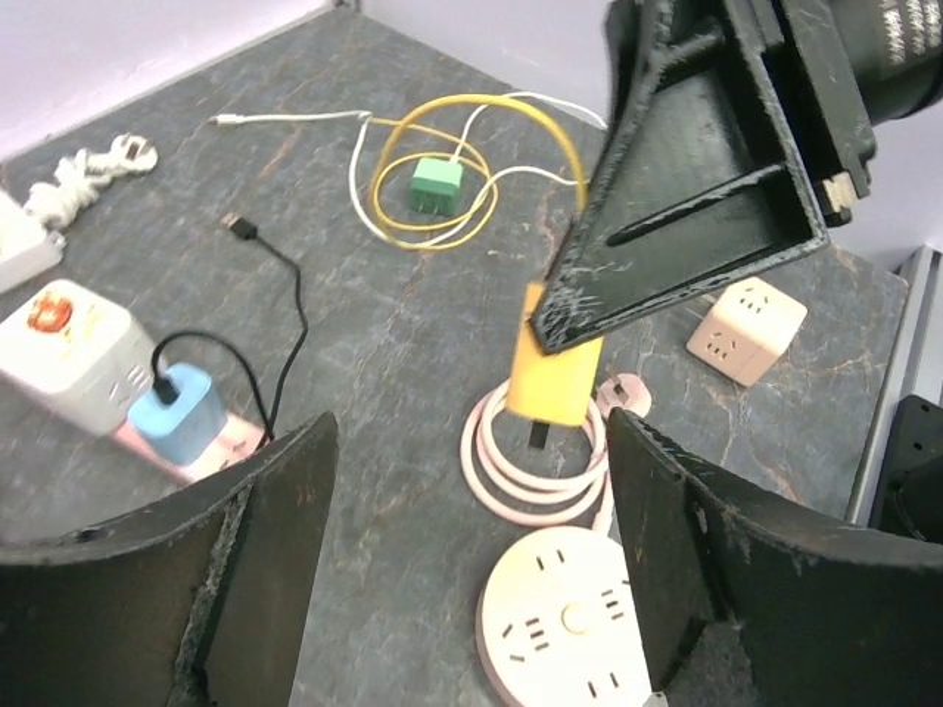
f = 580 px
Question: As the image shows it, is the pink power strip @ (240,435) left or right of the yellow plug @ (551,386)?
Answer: left

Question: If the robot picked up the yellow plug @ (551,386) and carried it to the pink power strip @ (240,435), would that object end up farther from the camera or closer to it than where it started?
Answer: farther

